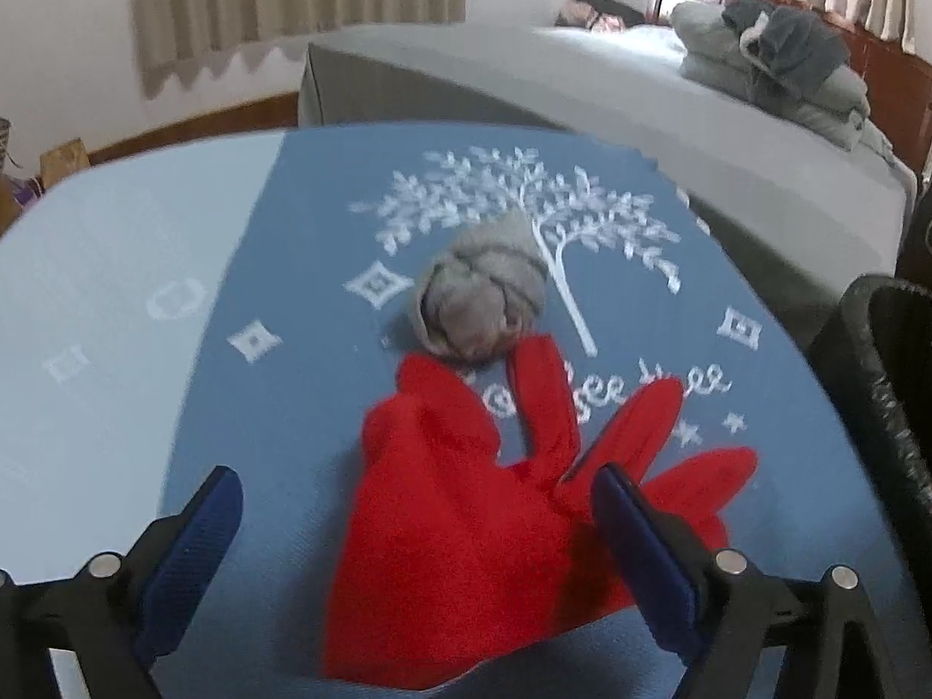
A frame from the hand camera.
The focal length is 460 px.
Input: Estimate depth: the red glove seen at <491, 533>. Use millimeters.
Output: It's about 98 millimeters away.
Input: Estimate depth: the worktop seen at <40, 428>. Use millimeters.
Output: It's about 151 millimeters away.
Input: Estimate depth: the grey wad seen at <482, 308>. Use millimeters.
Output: It's about 161 millimeters away.
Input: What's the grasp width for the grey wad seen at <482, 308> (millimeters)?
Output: Looks like 57 millimeters.
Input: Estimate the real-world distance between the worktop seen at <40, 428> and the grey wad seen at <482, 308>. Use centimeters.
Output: Approximately 19.8 centimeters.
